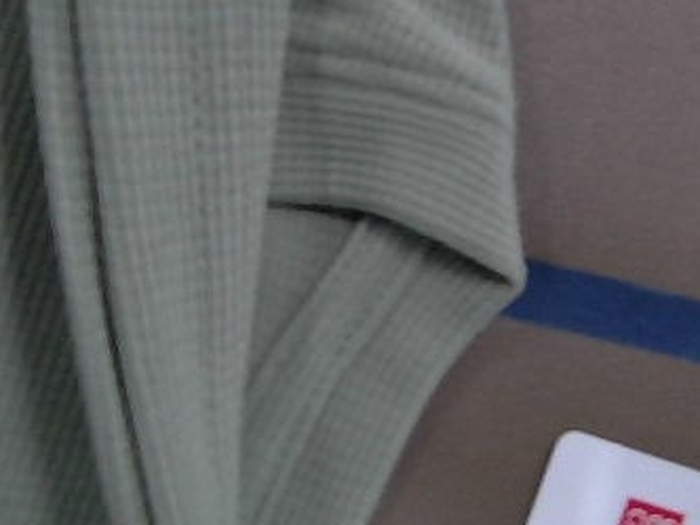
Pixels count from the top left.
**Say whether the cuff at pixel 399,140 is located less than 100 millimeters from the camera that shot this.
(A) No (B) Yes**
(A) No

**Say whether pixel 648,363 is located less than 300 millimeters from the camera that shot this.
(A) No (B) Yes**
(B) Yes

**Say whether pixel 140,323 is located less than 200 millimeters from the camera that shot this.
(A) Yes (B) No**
(A) Yes

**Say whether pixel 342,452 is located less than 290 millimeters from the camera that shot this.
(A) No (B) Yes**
(B) Yes

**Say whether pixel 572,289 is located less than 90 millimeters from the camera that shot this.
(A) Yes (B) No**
(B) No

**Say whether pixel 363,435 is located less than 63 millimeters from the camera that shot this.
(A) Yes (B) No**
(B) No

